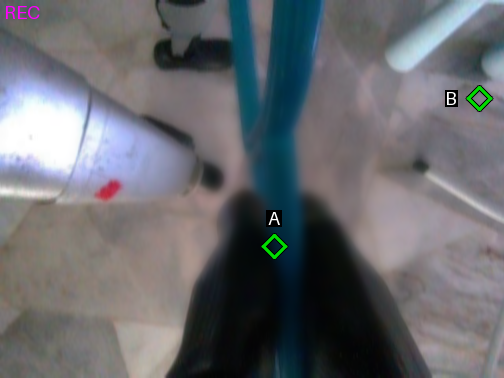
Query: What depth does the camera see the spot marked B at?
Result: ~76.8 cm.
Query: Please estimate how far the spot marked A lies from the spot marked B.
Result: ~91.4 cm.
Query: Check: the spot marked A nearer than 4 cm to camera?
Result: No.
